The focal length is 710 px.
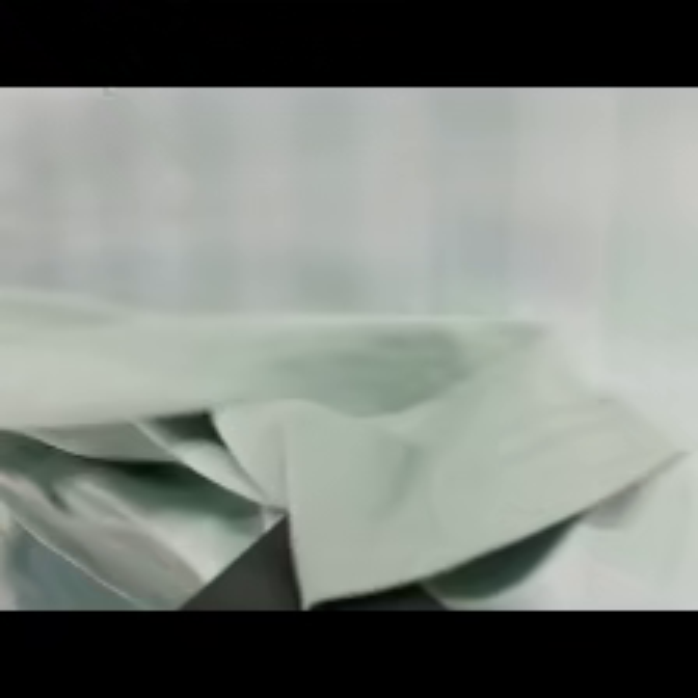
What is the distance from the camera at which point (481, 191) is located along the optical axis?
0.984ft

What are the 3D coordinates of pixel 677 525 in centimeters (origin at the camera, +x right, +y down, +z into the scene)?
(14.9, 5.5, 28.4)

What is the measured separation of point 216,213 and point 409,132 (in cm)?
12.2

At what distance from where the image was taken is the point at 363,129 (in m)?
0.326

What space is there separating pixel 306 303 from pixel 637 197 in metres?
0.160

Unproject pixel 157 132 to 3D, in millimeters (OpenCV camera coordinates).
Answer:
(-81, -142, 398)

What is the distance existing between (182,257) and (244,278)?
4.8cm

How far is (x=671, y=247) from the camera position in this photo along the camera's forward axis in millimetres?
269

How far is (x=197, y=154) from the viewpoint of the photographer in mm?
385

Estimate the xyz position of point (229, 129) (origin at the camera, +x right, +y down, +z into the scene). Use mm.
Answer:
(-38, -133, 369)

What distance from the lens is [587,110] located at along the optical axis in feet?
0.911

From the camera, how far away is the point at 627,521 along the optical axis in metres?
0.295

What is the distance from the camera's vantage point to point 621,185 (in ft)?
0.883

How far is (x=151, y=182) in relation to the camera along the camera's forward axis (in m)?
0.411

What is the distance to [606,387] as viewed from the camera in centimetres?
29.0

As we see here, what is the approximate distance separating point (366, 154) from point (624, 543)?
0.666 feet

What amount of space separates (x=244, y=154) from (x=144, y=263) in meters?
0.103

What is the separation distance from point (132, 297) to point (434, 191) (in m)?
0.211
